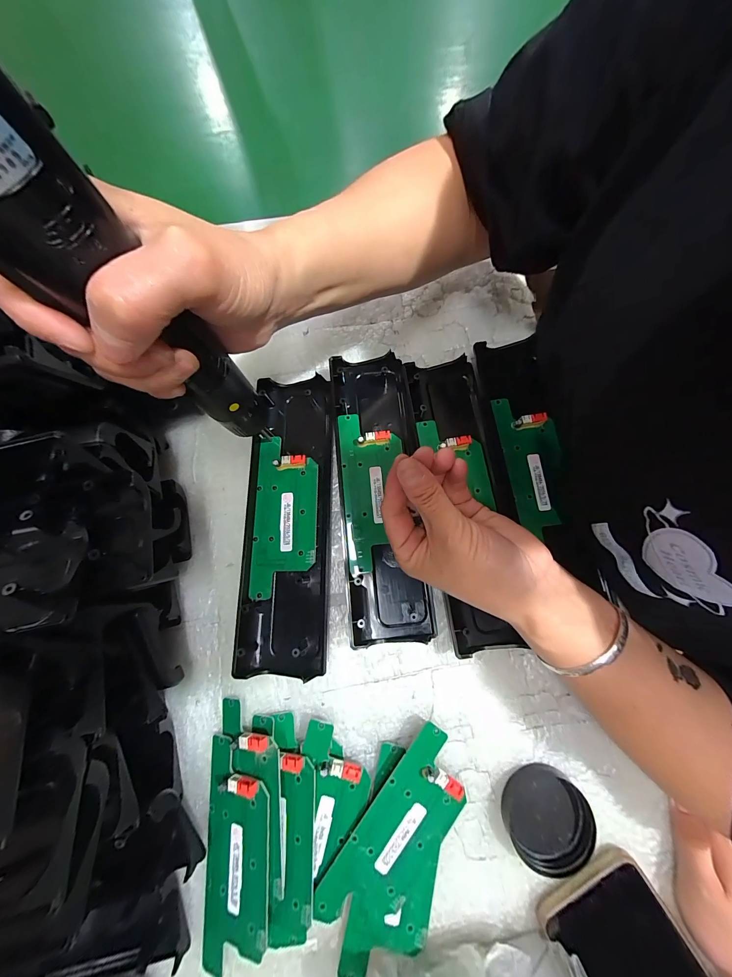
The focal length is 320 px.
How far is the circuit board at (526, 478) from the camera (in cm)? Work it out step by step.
Edges: (506, 399), (541, 541)
Physical size ≈ 12.7 cm
Size in pixels = √((541 - 506)² + (541 - 399)²) = 146 px
Distance = focal length × physical size / size in pixels = 320 × 12.7 / 146 = 27.8 cm
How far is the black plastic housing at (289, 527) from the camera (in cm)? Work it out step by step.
Edges: (295, 383), (280, 676)
Physical size ≈ 25.1 cm
Size in pixels = √((295 - 280)² + (676 - 383)²) = 293 px
Distance = focal length × physical size / size in pixels = 320 × 25.1 / 293 = 27.4 cm
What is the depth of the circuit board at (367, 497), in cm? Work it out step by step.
Edges: (357, 413), (369, 573)
Physical size ≈ 13.8 cm
Size in pixels = √((369 - 357)² + (573 - 413)²) = 160 px
Distance = focal length × physical size / size in pixels = 320 × 13.8 / 160 = 27.6 cm
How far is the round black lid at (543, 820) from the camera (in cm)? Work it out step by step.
Edges: (548, 765), (548, 878)
Physical size ≈ 7.9 cm
Size in pixels = 878 - 765 = 113 px
Distance = focal length × physical size / size in pixels = 320 × 7.9 / 113 = 22.4 cm
